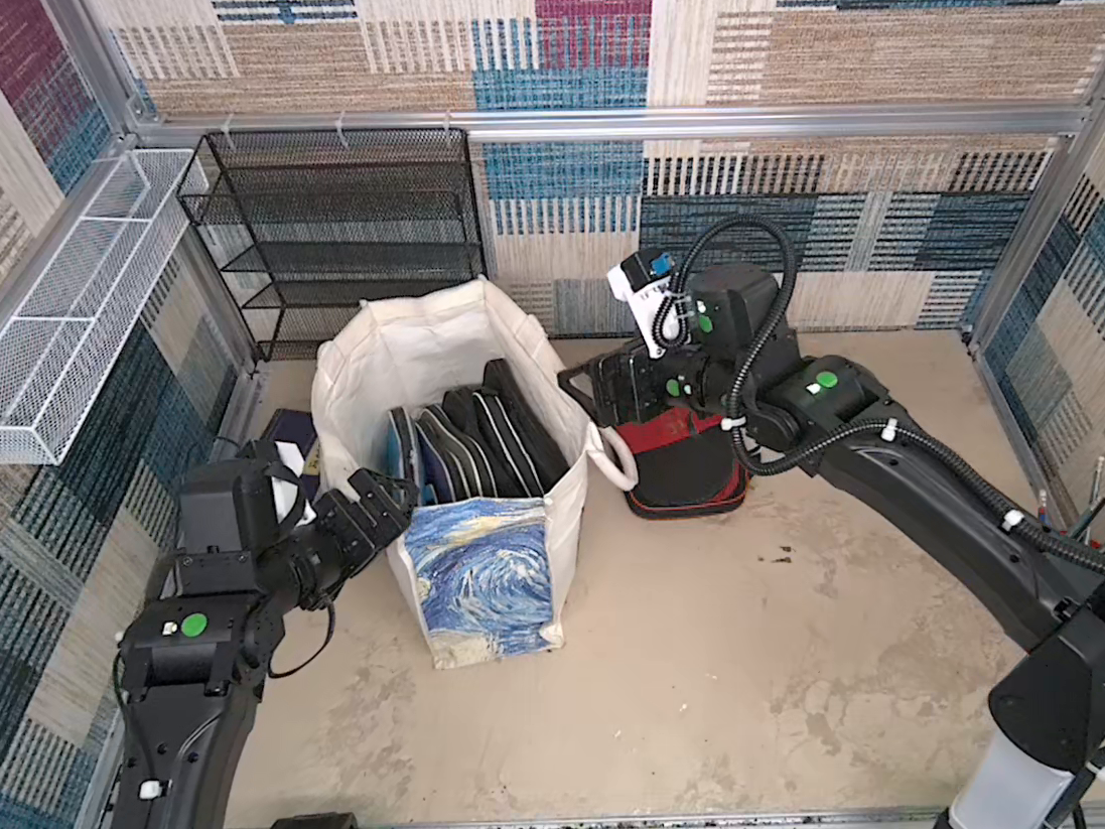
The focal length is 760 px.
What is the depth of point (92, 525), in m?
0.880
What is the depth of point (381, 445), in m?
0.973
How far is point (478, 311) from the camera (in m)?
0.919
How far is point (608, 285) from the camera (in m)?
0.692
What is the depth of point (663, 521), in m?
0.998
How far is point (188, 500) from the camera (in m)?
0.518
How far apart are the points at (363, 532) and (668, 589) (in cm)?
44.8
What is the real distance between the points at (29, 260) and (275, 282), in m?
0.375
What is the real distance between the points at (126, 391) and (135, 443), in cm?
6.8
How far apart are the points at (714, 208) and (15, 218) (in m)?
0.830
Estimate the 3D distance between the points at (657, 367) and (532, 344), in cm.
21.5
